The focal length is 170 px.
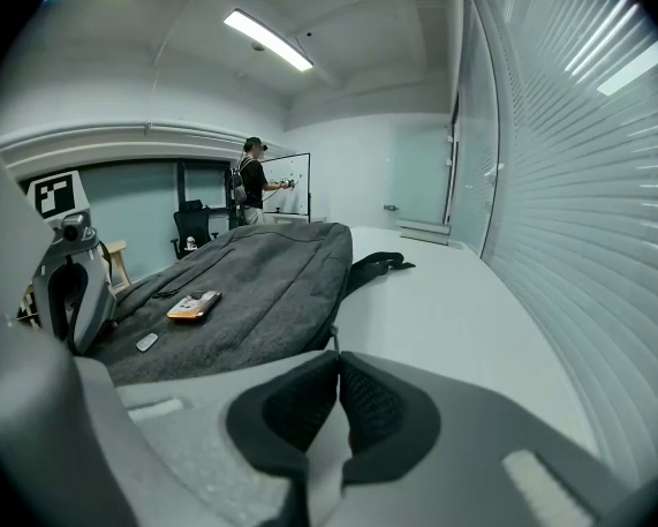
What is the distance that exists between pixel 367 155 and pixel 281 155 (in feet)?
6.010

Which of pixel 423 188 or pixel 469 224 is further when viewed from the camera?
pixel 423 188

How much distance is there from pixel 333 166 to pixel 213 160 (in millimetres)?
2267

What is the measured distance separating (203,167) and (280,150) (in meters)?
1.523

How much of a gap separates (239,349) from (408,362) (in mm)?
159

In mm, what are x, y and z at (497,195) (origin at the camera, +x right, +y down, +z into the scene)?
(591, -247, 440)

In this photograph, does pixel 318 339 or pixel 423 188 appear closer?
pixel 318 339

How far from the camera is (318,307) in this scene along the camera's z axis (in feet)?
0.486

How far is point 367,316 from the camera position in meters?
0.232

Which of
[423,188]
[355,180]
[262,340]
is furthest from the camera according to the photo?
[355,180]

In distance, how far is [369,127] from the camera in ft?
7.973

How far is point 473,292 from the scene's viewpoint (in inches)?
11.30

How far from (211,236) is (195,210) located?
623mm

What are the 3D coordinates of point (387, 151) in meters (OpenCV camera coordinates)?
(0.906, -1.779, 2.399)

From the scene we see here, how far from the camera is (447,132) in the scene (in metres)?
1.858

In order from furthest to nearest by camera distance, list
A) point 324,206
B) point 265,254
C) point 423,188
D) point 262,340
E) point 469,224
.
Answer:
point 324,206
point 423,188
point 469,224
point 265,254
point 262,340

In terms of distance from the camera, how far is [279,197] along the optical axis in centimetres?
282.8

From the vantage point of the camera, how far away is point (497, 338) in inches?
6.54

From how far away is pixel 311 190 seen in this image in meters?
3.313

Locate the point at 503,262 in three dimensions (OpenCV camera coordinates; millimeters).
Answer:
(501, -6, 369)

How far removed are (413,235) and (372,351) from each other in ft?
2.379

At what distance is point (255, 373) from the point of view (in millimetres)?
67
